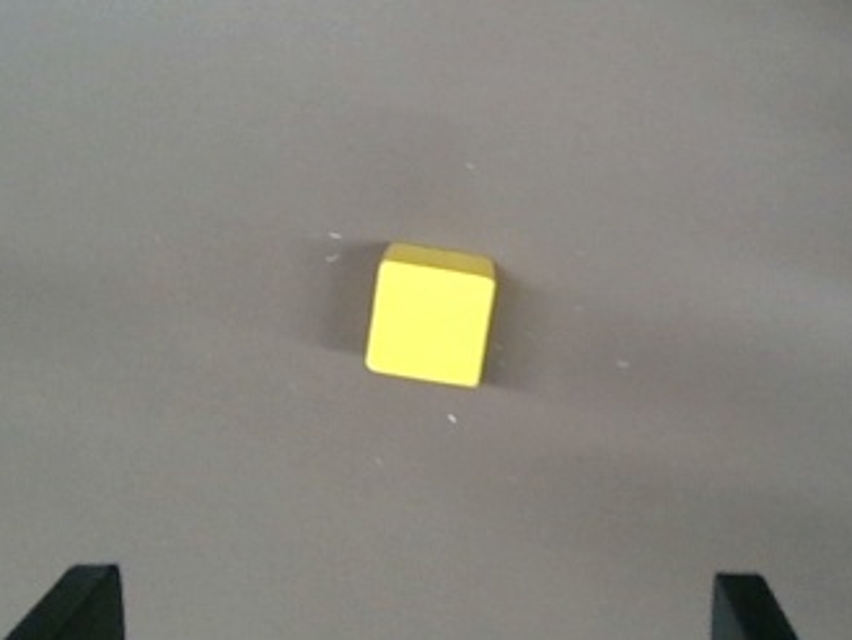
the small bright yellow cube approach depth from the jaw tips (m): 0.268
